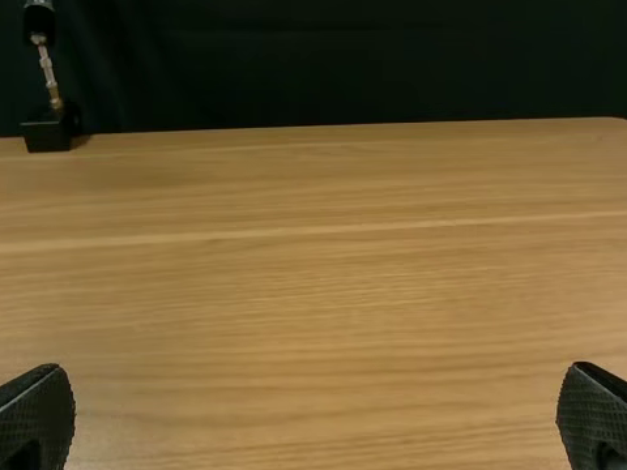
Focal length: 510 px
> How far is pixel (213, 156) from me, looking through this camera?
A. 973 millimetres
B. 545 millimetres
B. 545 millimetres
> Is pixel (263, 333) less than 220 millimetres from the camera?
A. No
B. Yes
A. No
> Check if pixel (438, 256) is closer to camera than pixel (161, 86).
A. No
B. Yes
B. Yes
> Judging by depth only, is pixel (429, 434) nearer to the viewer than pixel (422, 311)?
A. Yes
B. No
A. Yes
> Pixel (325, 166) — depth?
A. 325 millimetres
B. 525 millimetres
B. 525 millimetres
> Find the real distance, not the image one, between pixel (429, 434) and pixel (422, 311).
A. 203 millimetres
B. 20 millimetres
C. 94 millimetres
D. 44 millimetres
C. 94 millimetres
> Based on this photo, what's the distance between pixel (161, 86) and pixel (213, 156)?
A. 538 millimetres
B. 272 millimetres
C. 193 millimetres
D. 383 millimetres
C. 193 millimetres
